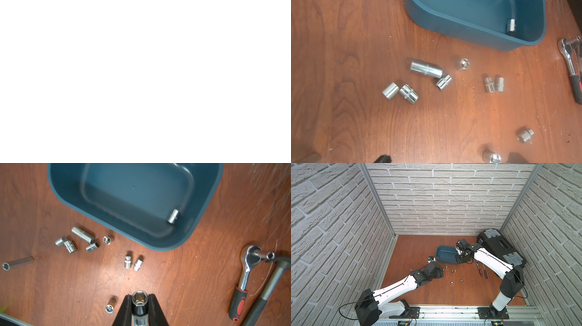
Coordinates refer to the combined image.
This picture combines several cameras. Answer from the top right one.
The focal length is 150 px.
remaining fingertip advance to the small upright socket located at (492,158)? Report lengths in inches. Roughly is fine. 4 in
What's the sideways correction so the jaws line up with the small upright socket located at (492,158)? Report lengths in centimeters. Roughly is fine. right: 6 cm
